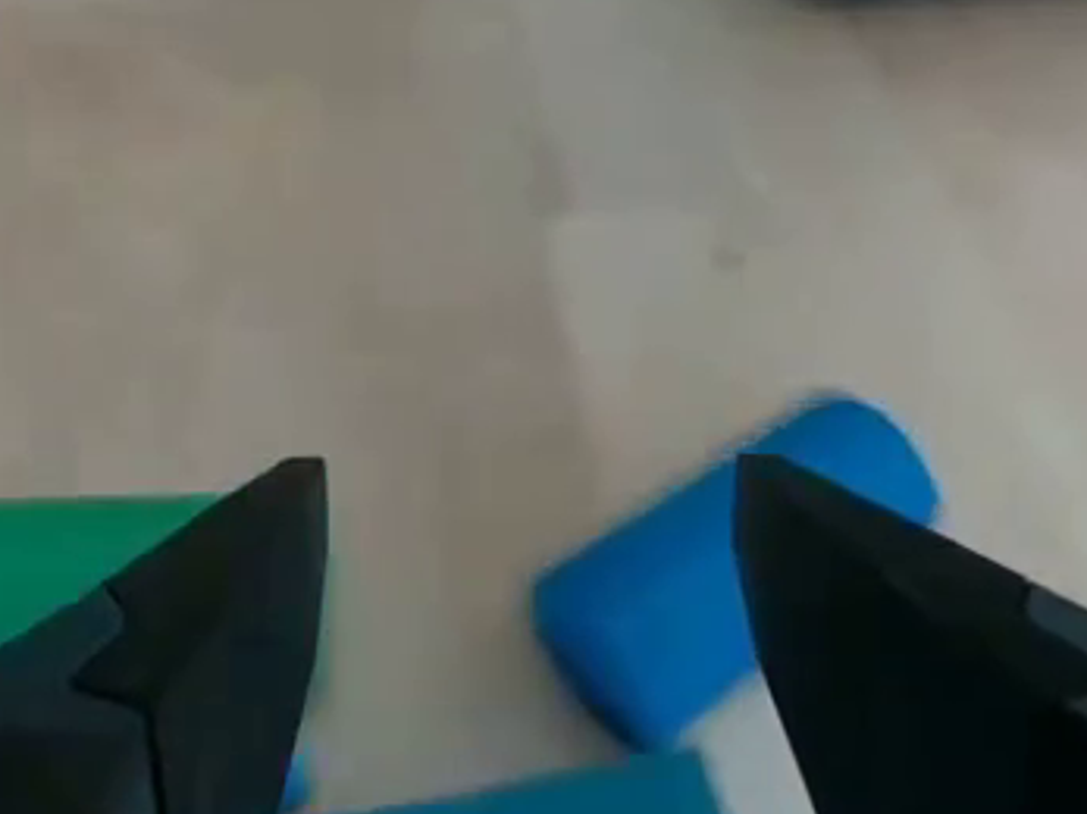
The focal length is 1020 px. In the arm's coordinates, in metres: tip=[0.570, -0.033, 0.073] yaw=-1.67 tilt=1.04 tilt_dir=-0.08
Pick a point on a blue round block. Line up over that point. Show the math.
Blue round block: pixel (640, 618)
Where the gripper would land: (512, 708)
Error right in the image ≈ 0.017 m
Error up in the image ≈ 0.004 m
Image right, in the arm's axes = (cos(yaw), sin(yaw)) = (cos(-1.67), sin(-1.67)) = (-0.099, -0.995)
Image up, in the arm's axes = (-sin(yaw), cos(yaw)) = (0.995, -0.099)
Move = error right · image right + error up · image up = 0.017 · (-0.099, -0.995) + 0.004 · (0.995, -0.099) = (0.002, -0.017) m
Goal = tip + move = (0.570, -0.033) + (0.002, -0.017) = (0.572, -0.050) m
Distance to move = √(0.002² + (-0.017)²) = 0.017 m
Lined up before moving (within 0.02 m)? 0.017 < 0.02, so yes
